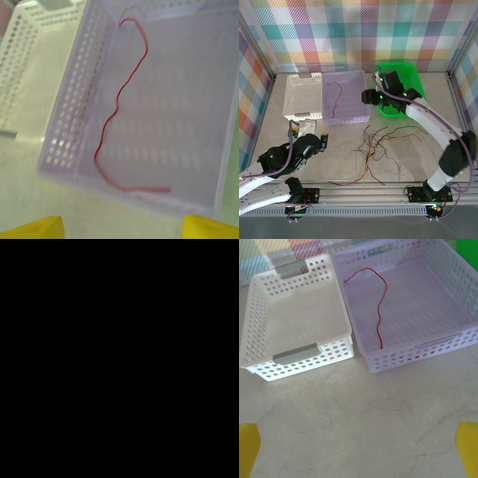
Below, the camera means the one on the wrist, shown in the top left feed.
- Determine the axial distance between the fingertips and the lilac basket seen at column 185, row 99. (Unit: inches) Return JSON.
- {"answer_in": 10.7}
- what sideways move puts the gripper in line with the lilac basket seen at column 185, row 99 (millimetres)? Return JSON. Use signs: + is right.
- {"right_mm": 99}
